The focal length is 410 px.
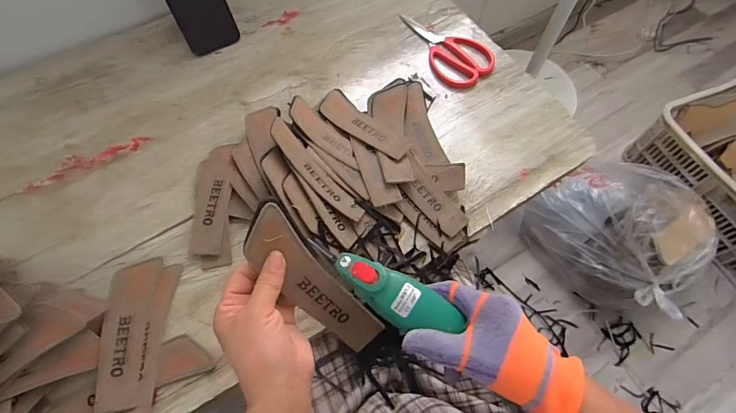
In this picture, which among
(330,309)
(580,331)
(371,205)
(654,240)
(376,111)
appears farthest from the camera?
(580,331)

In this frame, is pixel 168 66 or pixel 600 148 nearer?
pixel 168 66

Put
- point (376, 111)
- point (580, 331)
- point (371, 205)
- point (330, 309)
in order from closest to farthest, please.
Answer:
point (330, 309)
point (371, 205)
point (376, 111)
point (580, 331)

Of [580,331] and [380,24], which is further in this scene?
[580,331]

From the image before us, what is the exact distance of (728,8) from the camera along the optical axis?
159.4 centimetres

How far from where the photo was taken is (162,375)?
17.57 inches

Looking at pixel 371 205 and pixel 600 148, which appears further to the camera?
pixel 600 148

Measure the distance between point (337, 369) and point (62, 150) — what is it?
0.488m

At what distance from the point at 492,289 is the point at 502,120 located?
0.568m

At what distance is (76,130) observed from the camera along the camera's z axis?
23.40 inches

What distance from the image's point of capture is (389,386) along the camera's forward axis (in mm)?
510

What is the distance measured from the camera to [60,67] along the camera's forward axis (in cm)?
66.2

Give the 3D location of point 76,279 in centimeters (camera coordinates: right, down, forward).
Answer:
(-34.7, 8.7, 48.7)

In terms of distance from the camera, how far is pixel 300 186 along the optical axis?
0.490 metres

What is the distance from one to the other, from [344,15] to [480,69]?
0.255 m

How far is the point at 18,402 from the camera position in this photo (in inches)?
16.21

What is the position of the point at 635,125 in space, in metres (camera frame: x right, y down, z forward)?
(0.837, -0.255, 1.274)

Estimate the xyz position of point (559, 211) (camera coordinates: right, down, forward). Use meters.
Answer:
(0.453, 0.012, 0.964)

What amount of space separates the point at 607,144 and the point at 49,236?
138.6 centimetres

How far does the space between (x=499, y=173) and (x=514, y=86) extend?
17.0 cm

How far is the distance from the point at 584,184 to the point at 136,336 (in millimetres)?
930

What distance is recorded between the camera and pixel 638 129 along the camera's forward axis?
127.0 centimetres

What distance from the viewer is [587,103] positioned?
52.18 inches
